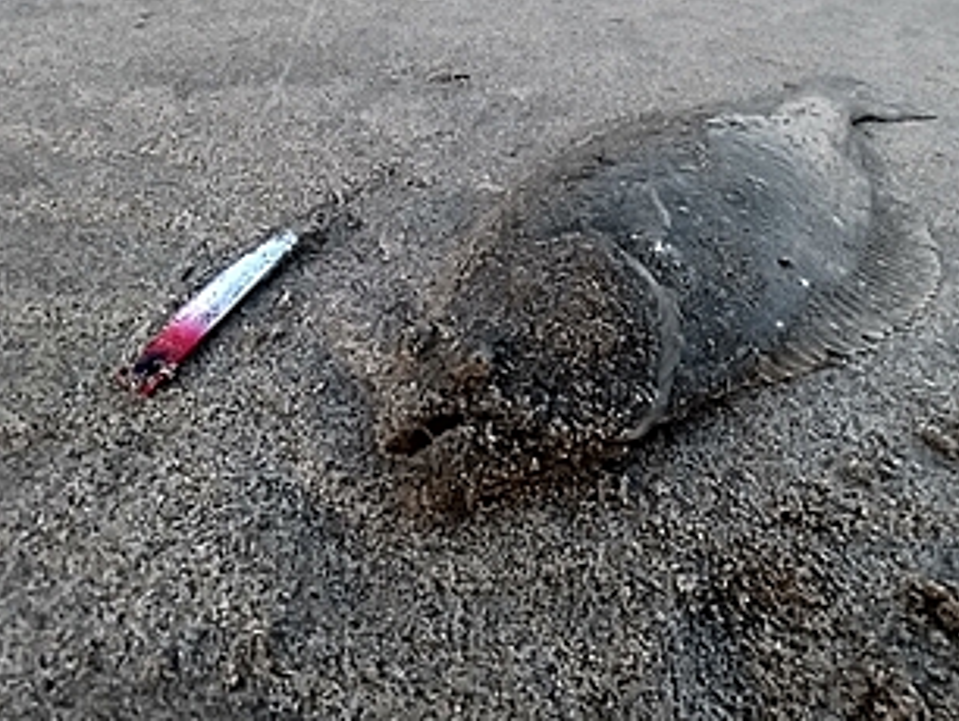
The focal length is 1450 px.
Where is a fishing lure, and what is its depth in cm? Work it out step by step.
Position in the image: (205, 315)
Opposite edges: (130, 387), (289, 230)
Span in pixels = sqrt((289 - 130)^2 + (387 - 230)^2) = 223 px
Actual span ≈ 9.5 cm
Depth = focal length * actual span / span in pixels = 1450 * 9.5 / 223 = 61.8 cm
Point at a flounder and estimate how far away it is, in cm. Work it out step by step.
Position in the image: (656, 286)
Opposite edges: (380, 424), (882, 180)
Span in pixels = sqrt((882 - 380)^2 + (424 - 180)^2) = 558 px
Actual span ≈ 22.8 cm
Depth = focal length * actual span / span in pixels = 1450 * 22.8 / 558 = 59.2 cm
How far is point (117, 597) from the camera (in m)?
0.492
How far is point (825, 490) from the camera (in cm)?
56.0
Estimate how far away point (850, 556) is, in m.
0.532
